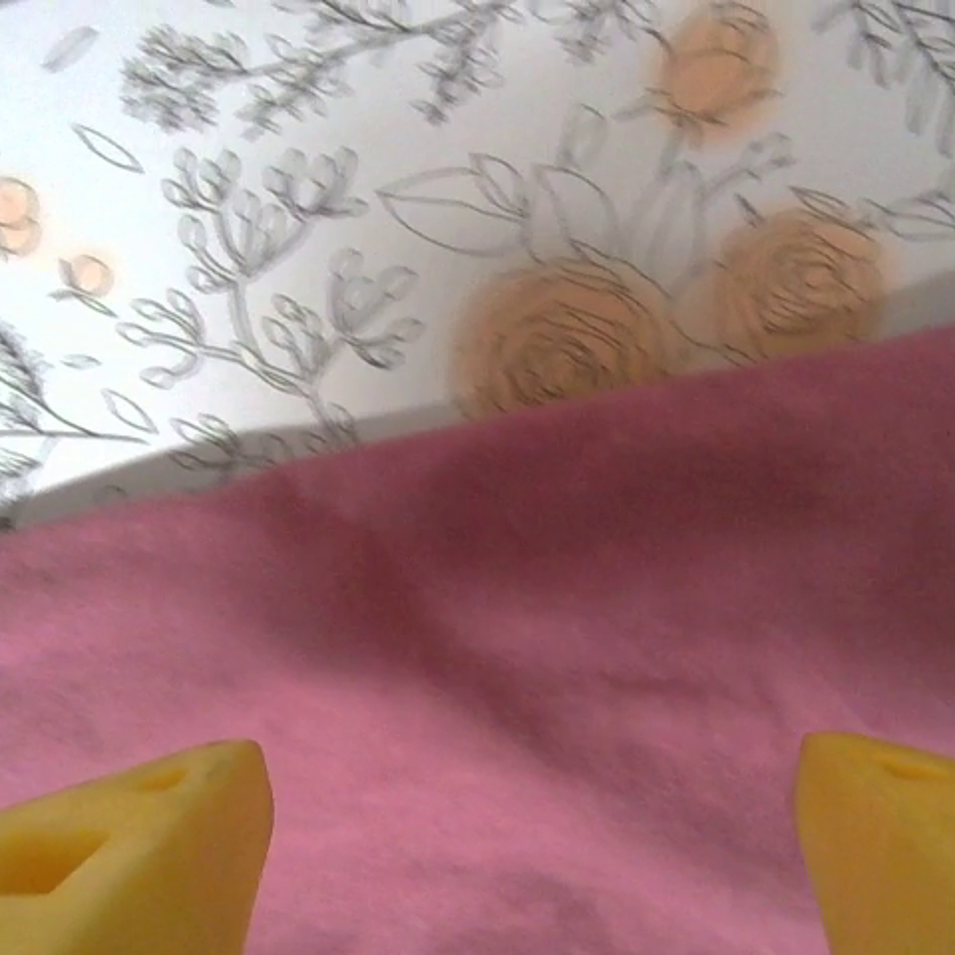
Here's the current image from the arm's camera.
How far is the maroon cloth seen at 528,651 from my fingertips?
Answer: 37 millimetres
